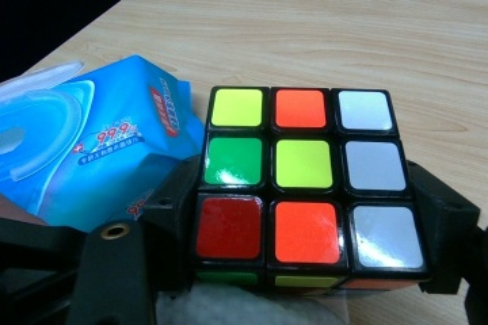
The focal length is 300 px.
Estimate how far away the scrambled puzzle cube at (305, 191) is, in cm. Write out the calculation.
Real size ≈ 5.6 cm
Edges: (198, 189), (410, 193)
Apparent size = sqrt((410 - 198)^2 + (193 - 189)^2) = 212 px
Distance = focal length * real size / apparent size = 300 * 5.6 / 212 = 7.9 cm
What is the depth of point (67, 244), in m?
0.072
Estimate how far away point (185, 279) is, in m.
0.074
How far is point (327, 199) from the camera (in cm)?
7.6
